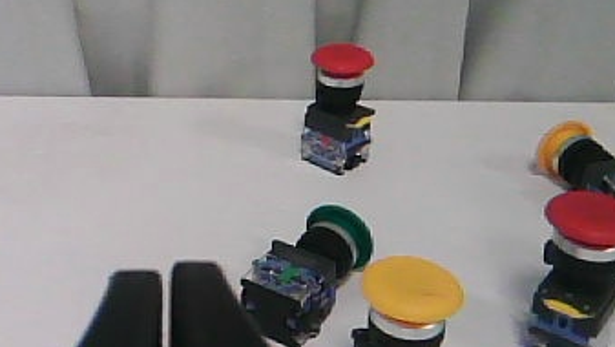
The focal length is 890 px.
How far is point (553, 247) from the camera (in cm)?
39.9
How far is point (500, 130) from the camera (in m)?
0.62
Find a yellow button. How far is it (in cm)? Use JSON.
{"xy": [409, 289], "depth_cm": 33.9}
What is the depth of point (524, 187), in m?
0.56
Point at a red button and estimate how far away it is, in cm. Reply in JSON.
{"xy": [592, 220], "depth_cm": 38.7}
